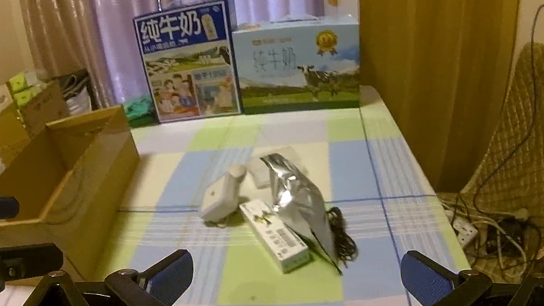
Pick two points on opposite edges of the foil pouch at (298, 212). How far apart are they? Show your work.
Physical size ~ 6.0 cm
Edges: (286, 225), (320, 191)
Apparent size = sqrt((320 - 286)**2 + (225 - 191)**2) = 48 px
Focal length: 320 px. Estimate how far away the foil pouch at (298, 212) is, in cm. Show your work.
Distance = focal length * physical size / apparent size = 320 * 6.0 / 48 = 40.0 cm
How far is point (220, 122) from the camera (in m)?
0.714
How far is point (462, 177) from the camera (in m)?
1.027
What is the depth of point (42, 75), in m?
1.147
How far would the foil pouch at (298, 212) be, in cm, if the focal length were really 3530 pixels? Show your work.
Distance = focal length * physical size / apparent size = 3530 * 6.0 / 48 = 441.2 cm
